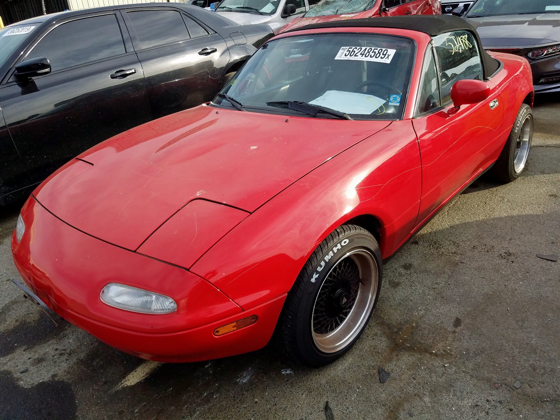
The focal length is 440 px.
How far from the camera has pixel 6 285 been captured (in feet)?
9.44

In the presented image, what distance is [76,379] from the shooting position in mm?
2097

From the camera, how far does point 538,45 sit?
209 inches

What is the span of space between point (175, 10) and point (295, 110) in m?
3.02

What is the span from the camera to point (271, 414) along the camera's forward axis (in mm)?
1874

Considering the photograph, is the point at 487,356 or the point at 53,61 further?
the point at 53,61

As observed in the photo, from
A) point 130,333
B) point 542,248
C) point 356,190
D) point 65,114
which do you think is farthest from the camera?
point 65,114

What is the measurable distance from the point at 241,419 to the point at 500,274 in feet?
5.92

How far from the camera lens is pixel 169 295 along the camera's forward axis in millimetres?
1565

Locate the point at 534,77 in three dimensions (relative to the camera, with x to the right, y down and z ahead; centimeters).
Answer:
(319, -166, 549)

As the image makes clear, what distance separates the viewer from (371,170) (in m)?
2.05

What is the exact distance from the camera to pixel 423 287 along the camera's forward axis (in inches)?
104

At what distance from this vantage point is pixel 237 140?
233cm

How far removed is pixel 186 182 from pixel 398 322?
4.39 ft

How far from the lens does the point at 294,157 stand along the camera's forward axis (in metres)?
2.08

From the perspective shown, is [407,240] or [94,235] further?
[407,240]

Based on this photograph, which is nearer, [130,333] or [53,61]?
[130,333]

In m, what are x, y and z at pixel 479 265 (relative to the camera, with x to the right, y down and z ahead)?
(1.27, 0.36, 2.80)

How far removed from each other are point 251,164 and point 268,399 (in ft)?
3.50

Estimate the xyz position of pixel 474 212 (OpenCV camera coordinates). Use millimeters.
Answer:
(1524, 16, 3442)

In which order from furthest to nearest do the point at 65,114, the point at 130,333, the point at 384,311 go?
the point at 65,114
the point at 384,311
the point at 130,333

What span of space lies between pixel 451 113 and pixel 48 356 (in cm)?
258

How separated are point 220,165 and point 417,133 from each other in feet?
3.45
